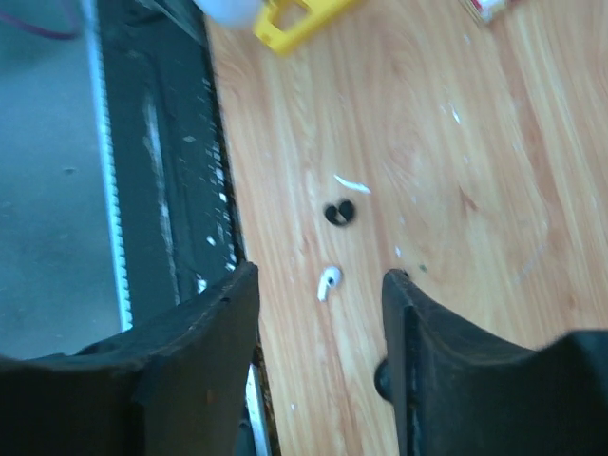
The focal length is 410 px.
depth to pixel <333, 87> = 375 mm
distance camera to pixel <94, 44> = 458 mm
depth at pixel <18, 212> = 465 mm
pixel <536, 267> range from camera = 310 mm
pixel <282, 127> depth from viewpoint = 386 mm
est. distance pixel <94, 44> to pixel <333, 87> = 277 mm
